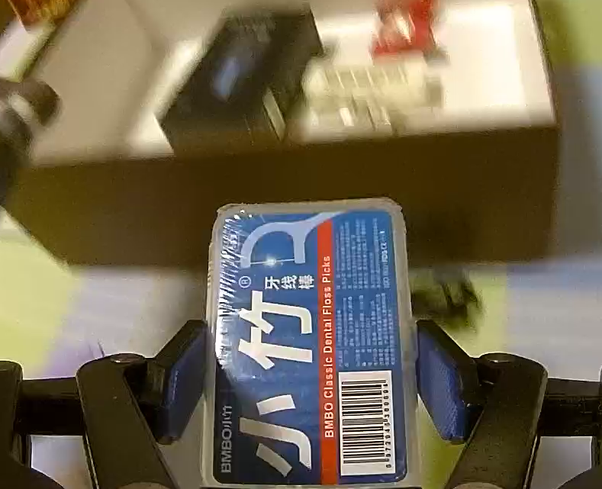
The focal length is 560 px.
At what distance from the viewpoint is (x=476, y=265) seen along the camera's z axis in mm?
313

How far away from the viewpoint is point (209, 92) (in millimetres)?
393

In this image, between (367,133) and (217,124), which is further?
(217,124)

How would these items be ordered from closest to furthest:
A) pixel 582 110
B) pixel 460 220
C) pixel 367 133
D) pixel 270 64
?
pixel 367 133 → pixel 460 220 → pixel 582 110 → pixel 270 64

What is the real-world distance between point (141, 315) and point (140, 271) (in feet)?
0.113

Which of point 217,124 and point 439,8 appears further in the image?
point 439,8

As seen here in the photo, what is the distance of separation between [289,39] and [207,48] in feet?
0.222

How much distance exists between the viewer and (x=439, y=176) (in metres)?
0.249

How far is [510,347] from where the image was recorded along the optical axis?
28.3 cm

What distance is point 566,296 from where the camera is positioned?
11.32 inches

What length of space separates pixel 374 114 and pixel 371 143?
15.2 cm

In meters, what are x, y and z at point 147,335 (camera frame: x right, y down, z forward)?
(-0.098, 0.059, 0.355)

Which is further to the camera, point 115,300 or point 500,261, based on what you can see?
point 115,300

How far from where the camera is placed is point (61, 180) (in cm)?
30.3

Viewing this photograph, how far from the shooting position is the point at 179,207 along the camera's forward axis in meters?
0.306

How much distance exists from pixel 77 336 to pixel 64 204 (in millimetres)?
98

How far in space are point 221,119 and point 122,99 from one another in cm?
14.6

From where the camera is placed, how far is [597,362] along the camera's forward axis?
26.3cm

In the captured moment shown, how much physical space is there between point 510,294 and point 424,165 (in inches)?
4.06

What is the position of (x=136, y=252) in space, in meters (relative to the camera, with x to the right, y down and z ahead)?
(-0.107, 0.006, 0.362)

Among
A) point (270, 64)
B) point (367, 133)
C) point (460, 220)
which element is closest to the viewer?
point (367, 133)

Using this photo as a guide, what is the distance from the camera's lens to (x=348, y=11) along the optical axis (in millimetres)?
450

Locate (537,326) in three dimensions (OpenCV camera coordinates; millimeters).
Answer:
(125, 45, 285)
